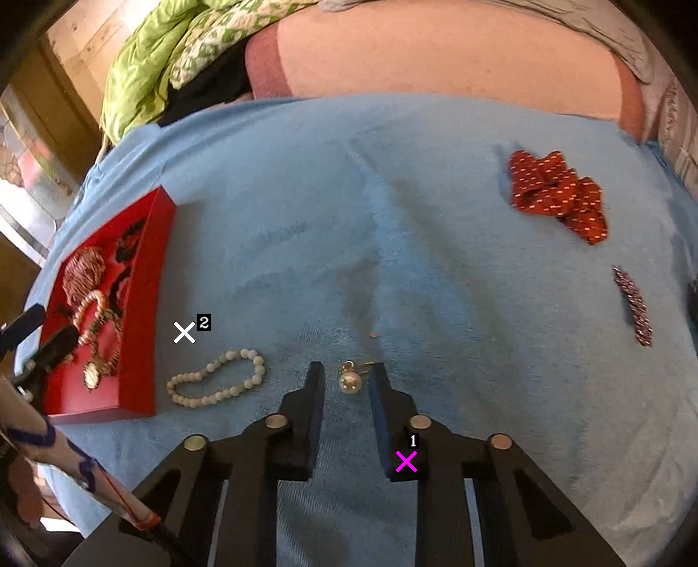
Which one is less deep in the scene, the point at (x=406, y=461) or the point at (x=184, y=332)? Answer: The point at (x=406, y=461)
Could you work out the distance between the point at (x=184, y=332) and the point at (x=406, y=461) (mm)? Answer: 176 millimeters
